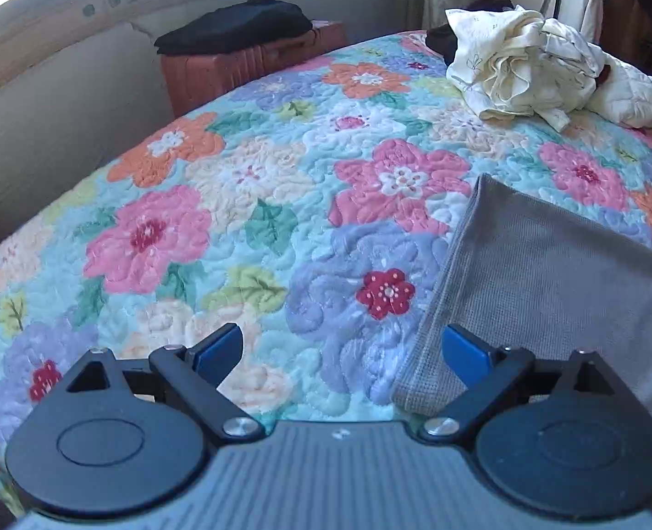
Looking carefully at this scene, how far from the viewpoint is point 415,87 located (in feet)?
1.726

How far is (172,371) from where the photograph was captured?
0.081 metres

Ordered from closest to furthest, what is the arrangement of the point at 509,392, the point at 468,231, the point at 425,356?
the point at 509,392 → the point at 425,356 → the point at 468,231

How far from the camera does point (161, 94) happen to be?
2.322 feet

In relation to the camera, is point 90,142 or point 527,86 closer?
point 527,86

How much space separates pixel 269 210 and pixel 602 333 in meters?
0.346

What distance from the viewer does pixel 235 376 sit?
0.238 meters

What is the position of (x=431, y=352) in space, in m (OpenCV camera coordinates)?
(0.077, 0.065, 0.239)

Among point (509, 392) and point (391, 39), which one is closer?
point (509, 392)

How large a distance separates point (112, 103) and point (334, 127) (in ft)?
1.922

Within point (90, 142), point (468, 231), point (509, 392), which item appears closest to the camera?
point (509, 392)

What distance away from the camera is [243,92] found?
52.0cm

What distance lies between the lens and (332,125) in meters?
0.443

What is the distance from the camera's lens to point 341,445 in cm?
5.6

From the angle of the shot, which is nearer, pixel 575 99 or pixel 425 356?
pixel 425 356

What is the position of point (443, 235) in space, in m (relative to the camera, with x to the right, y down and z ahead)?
(0.111, -0.027, 0.310)

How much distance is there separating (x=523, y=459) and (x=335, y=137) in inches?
16.82

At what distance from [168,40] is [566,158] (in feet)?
2.685

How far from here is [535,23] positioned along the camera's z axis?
399 mm

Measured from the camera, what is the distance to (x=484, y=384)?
0.243 ft

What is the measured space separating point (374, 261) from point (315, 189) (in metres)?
0.113

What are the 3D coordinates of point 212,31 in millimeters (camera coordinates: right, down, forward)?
(-230, -457, 538)

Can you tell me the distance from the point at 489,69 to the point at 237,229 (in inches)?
19.43
